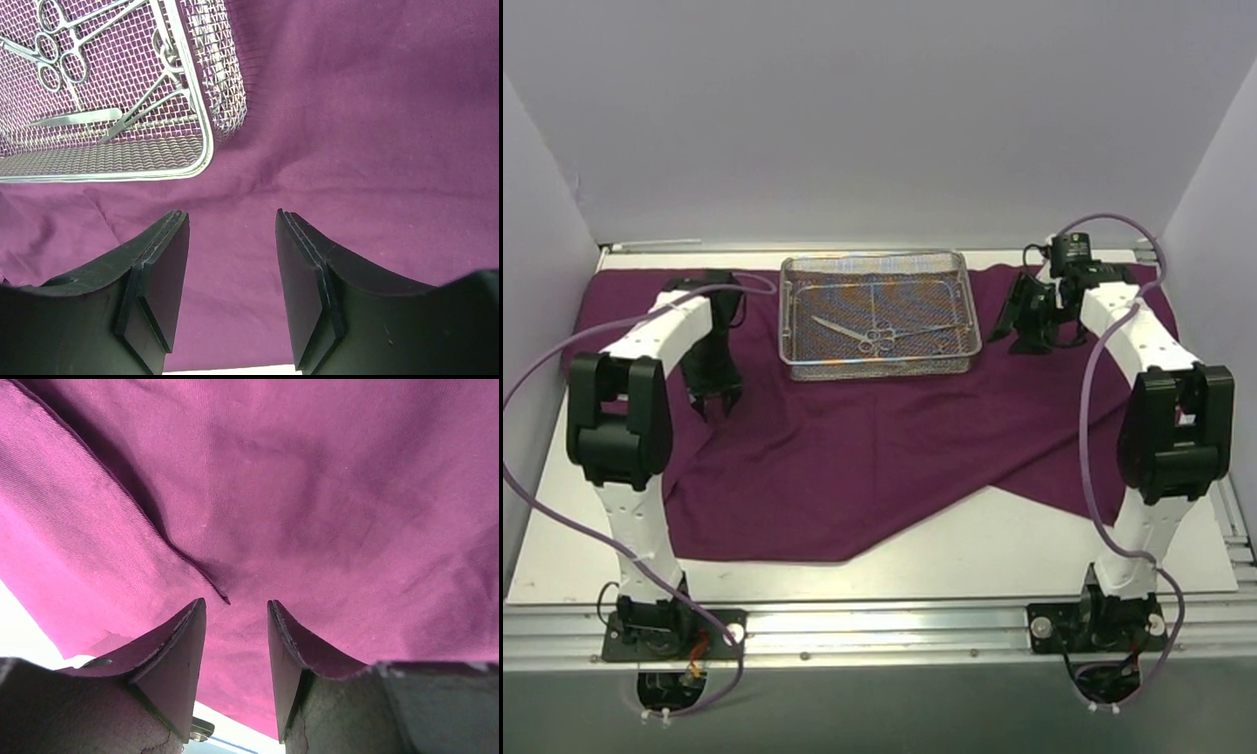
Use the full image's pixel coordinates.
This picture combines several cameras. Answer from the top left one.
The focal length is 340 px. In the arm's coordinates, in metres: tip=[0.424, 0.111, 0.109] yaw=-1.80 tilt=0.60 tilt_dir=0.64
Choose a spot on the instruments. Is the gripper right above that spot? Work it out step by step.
Instruments: pixel (58, 44)
Spot straight below the gripper: (295, 137)
Gap right in the picture ≈ -0.208 m
Gap up in the picture ≈ 0.043 m
Picture right, in the arm's axes = (cos(yaw), sin(yaw)) = (cos(-1.80), sin(-1.80)) = (-0.227, -0.974)
Picture up, in the arm's axes = (-sin(yaw), cos(yaw)) = (0.974, -0.227)
Move = gap right × picture right + gap up × picture up = -0.208 × (-0.227, -0.974) + 0.043 × (0.974, -0.227) = (0.089, 0.193) m
Target = tip + move = (0.424, 0.111) + (0.089, 0.193) = (0.513, 0.304) m
Length of the move = √(0.089² + 0.193²) = 0.213 m
Lined up (within 0.02 m)? 0.213 ≥ 0.02, so no
